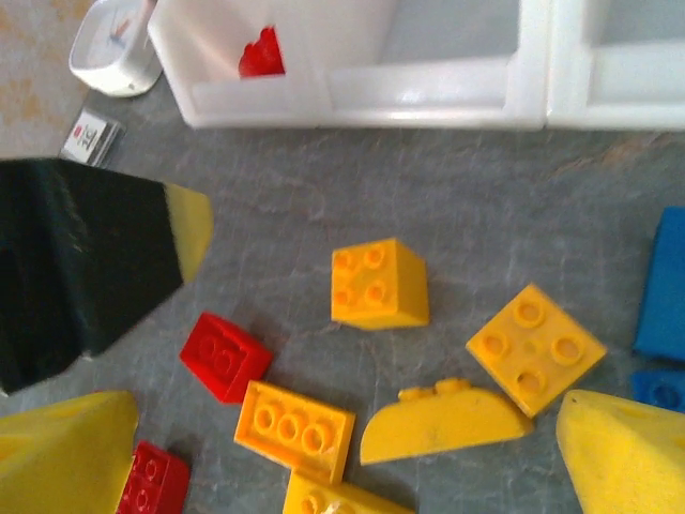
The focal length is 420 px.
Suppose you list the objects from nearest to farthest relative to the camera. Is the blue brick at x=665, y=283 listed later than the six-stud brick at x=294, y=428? no
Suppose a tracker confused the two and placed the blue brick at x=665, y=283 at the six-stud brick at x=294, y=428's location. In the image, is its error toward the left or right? left
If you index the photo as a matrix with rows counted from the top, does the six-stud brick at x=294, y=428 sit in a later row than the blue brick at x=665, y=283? yes
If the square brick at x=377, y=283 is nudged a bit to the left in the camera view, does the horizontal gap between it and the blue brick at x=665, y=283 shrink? no
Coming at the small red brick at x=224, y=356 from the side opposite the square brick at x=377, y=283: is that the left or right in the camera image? left
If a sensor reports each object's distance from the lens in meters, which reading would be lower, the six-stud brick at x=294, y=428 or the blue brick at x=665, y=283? the blue brick
